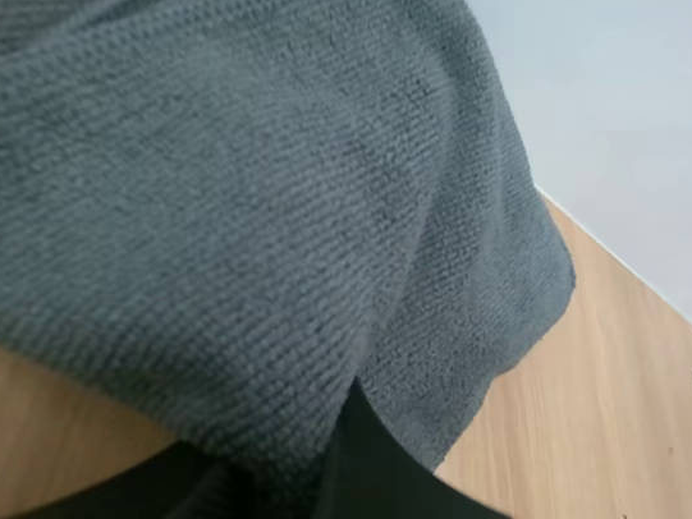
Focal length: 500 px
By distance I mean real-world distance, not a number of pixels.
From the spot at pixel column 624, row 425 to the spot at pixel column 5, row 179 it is 34.9 cm.
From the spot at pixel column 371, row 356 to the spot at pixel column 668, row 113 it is 23.7 cm.
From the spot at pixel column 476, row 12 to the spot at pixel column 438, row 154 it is 11.6 cm.
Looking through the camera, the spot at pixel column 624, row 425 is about 31.2 cm away.
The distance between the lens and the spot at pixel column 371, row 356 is 13.9 cm.
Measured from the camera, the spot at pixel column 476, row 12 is 22.6 cm away.
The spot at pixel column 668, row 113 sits 26.6 cm from the camera.
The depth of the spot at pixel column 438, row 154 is 14.9 cm.
